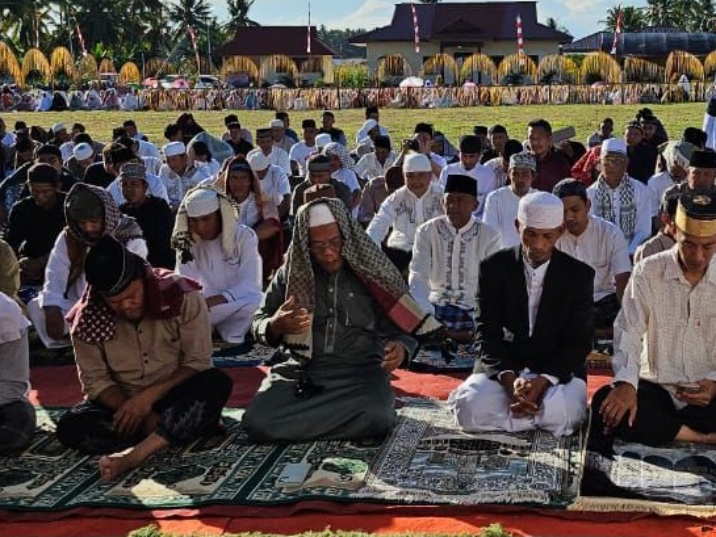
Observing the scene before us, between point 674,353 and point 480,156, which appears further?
point 480,156

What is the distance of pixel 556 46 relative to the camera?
45.8 m

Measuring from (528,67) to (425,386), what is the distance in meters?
32.7

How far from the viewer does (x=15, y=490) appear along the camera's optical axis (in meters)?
4.19

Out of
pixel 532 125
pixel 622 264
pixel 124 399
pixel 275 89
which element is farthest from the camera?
pixel 275 89

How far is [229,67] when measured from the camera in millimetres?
41361

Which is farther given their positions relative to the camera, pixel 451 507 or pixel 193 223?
pixel 193 223

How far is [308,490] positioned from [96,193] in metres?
2.55

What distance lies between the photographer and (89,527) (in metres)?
3.84

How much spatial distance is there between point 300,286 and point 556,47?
142ft

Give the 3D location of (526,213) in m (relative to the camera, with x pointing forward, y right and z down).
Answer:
(4.61, 0.77, -0.25)

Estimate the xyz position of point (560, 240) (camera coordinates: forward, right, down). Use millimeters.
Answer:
(6332, 1269, -172)

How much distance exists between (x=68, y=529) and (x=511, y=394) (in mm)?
1855

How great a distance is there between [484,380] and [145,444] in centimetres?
146

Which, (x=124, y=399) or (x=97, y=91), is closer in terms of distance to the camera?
(x=124, y=399)

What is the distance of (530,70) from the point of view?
120 feet

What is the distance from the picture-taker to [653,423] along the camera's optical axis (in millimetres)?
4210

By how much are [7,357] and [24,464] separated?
1.48 ft

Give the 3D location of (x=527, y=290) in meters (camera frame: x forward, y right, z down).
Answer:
(4.68, 0.78, 0.10)

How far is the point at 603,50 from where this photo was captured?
44.3 metres

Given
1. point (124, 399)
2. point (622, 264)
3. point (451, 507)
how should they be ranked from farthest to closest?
point (622, 264) > point (124, 399) > point (451, 507)

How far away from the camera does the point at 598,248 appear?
20.5ft

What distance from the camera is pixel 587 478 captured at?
390cm
